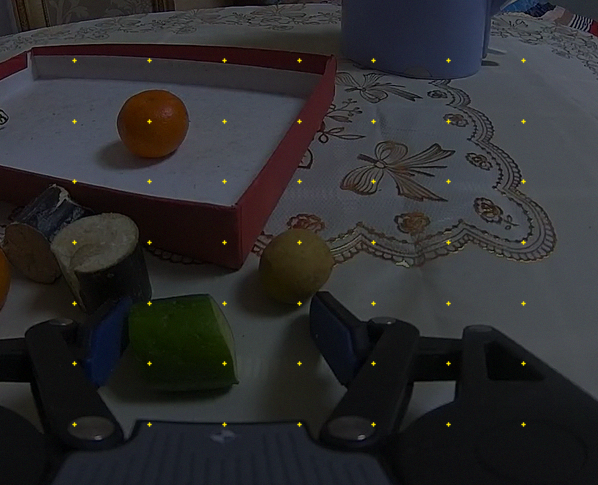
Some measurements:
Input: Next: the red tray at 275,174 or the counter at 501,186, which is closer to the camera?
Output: The red tray
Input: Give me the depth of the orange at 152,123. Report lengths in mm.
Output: 234mm
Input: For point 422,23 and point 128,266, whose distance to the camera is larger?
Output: Point 422,23
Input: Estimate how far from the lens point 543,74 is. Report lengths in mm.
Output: 393mm
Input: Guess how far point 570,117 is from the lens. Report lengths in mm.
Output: 318mm
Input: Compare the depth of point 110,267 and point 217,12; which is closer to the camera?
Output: Point 110,267
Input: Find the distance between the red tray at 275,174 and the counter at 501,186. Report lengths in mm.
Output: 135mm
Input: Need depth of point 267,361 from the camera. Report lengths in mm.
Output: 157mm
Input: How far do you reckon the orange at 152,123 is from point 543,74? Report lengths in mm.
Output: 395mm
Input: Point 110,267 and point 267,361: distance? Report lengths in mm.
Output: 66mm
